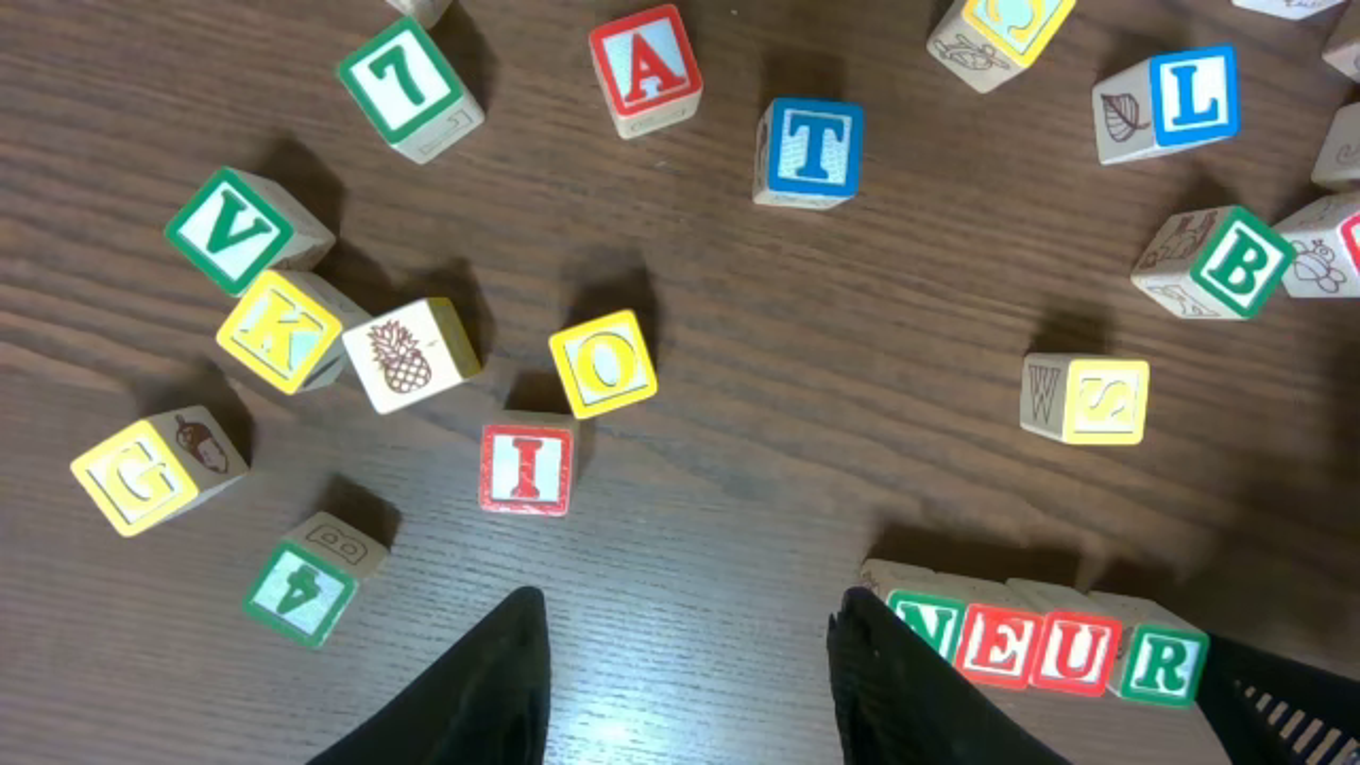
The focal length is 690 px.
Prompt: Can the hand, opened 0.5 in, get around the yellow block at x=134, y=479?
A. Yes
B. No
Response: B

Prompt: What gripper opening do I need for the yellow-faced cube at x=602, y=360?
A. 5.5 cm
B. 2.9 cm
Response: B

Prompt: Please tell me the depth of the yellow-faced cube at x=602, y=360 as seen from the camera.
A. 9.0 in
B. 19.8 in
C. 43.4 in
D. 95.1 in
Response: A

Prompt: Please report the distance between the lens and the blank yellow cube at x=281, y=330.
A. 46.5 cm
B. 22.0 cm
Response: B

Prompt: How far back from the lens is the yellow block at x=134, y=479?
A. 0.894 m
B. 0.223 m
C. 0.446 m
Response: B

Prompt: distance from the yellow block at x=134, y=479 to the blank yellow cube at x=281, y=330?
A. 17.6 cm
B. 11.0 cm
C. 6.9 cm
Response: C

